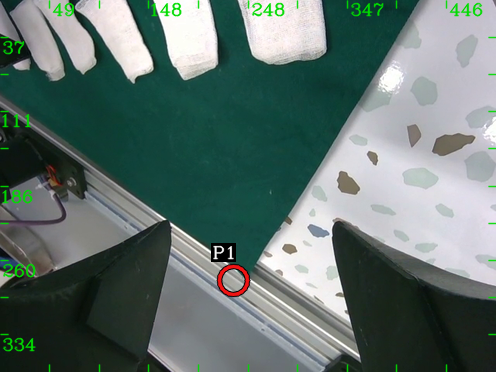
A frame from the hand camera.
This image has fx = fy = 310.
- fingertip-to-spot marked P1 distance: 0.24 m
